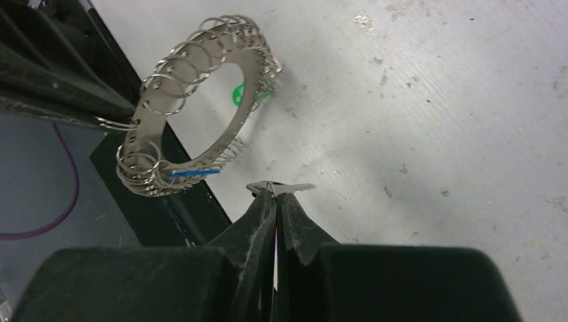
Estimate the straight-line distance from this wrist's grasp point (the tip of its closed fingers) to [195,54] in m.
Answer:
0.087

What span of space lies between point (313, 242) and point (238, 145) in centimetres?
23.6

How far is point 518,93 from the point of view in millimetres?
213

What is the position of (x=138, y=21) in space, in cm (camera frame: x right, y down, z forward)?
(-16.9, -16.4, 33.9)

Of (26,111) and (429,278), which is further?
(26,111)

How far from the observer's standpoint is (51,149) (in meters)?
0.423

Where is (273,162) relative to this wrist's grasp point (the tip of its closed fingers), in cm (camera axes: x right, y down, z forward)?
(-0.5, -1.6, 14.5)

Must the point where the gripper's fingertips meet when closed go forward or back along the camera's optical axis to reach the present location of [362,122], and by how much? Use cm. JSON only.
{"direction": "forward", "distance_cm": 10.8}

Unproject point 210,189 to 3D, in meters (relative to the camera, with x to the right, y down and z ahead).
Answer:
(-0.080, 0.033, 0.327)

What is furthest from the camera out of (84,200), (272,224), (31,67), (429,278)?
(84,200)

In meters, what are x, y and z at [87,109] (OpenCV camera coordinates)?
(-0.092, -0.024, 0.136)

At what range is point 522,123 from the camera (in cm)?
21.4

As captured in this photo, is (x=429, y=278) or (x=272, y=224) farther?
(x=272, y=224)

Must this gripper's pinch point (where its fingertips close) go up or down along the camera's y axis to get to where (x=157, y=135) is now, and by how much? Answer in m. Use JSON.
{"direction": "up", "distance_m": 0.033}

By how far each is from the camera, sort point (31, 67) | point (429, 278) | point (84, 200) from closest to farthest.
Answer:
point (429, 278), point (31, 67), point (84, 200)

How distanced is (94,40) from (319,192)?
332 millimetres

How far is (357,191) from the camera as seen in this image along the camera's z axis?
266 millimetres

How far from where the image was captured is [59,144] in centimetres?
41.5

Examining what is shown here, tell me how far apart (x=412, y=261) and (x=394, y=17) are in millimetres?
255

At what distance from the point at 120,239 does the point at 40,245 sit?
0.189 m

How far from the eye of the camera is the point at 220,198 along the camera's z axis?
324 mm

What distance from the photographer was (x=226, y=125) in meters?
0.310

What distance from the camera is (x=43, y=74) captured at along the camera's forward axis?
0.122 meters

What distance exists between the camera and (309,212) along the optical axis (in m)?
0.286

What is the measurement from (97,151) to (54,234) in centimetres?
17.5

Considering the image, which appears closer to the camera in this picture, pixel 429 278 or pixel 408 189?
pixel 429 278

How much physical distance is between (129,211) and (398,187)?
0.329 metres
